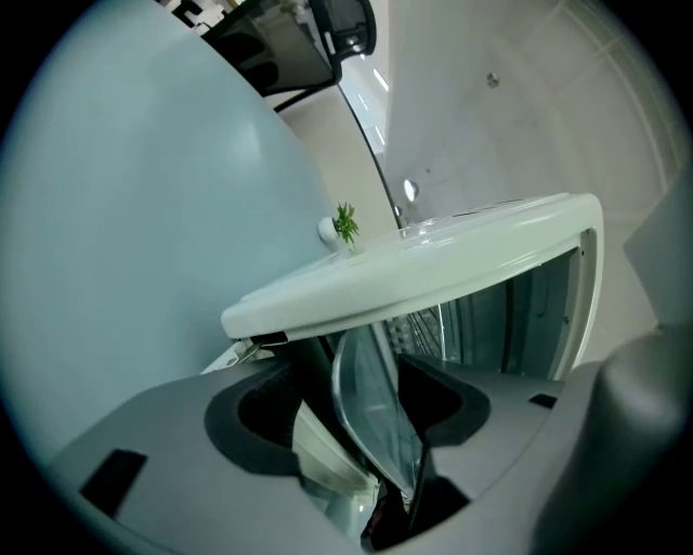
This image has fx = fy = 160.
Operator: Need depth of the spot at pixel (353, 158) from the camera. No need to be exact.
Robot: Roughly 604 millimeters from the viewpoint.
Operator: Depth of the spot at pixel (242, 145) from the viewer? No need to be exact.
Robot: 167 millimeters.
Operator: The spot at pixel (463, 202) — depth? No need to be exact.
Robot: I'd say 3208 millimeters.
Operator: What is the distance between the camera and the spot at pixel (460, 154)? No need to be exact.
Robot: It's about 2544 millimeters away.
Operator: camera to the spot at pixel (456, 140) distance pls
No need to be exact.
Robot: About 2403 millimeters from the camera.
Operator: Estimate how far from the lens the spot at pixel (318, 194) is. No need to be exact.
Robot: It's roughly 503 millimeters from the lens.
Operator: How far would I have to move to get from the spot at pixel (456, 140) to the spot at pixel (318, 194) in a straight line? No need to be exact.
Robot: That's roughly 3898 millimeters.
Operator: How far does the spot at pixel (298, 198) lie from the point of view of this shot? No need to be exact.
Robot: The spot at pixel (298, 198) sits about 320 millimeters away.
